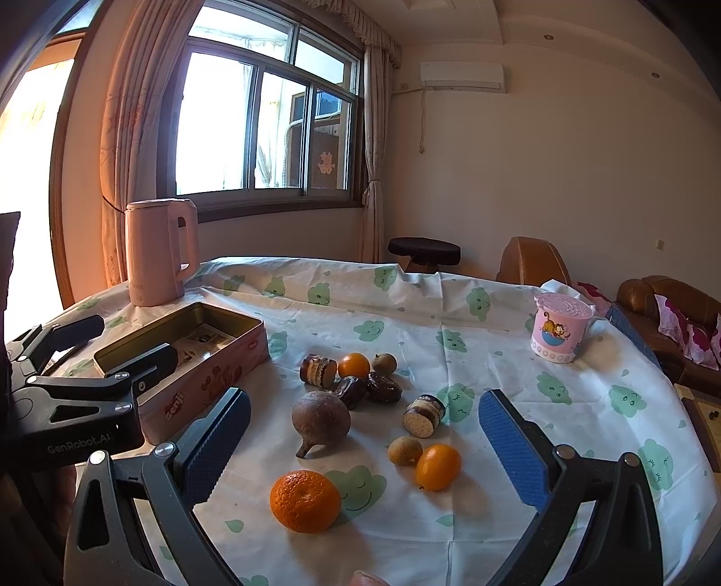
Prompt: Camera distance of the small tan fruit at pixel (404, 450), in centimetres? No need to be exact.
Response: 20 cm.

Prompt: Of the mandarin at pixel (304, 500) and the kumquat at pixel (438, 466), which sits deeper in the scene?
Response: It's the kumquat.

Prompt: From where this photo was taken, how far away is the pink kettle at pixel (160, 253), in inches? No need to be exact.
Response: I'd say 17 in.

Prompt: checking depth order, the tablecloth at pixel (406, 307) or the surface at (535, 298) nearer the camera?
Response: The surface at (535, 298) sits closer.

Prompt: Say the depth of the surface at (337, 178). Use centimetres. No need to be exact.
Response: 223 cm from the camera.

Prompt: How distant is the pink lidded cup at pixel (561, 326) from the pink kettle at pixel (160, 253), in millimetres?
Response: About 715 mm, straight-line.

